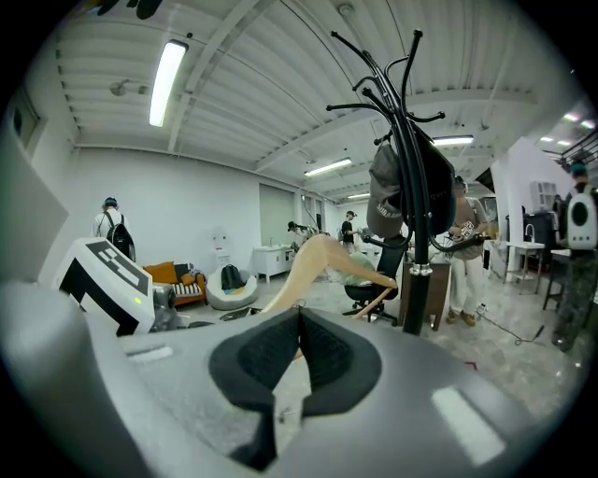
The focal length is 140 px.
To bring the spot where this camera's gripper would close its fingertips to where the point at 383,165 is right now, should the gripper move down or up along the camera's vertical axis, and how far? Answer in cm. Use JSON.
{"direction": "up", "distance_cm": 25.5}

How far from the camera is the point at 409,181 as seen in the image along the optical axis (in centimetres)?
27.6

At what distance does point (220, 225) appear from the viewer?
2821 millimetres

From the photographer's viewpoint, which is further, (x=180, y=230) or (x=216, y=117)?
(x=180, y=230)

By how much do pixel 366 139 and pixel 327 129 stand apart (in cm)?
104.4

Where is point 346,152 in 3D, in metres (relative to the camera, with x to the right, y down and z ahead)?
(1.106, -2.047, 2.987)

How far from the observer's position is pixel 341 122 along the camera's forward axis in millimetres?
1864

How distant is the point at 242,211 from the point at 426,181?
3.448 meters

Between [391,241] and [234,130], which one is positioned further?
[234,130]

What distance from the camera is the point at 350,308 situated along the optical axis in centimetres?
188.6

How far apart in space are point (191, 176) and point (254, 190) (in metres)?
1.553

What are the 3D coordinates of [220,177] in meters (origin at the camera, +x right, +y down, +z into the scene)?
(-1.810, -1.371, 2.816)

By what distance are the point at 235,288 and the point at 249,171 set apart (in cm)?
270.7

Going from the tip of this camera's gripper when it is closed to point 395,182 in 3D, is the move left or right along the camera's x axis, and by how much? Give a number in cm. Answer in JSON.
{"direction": "right", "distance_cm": 26.4}

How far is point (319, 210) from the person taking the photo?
5.086 m

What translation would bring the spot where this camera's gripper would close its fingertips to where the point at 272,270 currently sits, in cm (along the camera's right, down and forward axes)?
(-66.4, 73.3, 325.6)

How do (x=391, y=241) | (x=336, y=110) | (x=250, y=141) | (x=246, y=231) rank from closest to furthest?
(x=391, y=241)
(x=336, y=110)
(x=250, y=141)
(x=246, y=231)

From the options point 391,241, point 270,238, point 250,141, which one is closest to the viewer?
point 391,241

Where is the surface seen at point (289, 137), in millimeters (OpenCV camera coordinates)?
(-210, -1986, 2441)

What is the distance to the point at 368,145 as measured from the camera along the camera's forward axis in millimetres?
2626

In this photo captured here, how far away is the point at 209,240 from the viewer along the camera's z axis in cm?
262.9

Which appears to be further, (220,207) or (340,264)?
(220,207)

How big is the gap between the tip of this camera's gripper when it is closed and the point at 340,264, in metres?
0.128

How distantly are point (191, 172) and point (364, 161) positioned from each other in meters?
4.215

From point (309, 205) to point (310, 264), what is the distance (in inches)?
192.18

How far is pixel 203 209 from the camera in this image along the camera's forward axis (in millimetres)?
2555

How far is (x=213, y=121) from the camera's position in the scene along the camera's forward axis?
1.725 meters
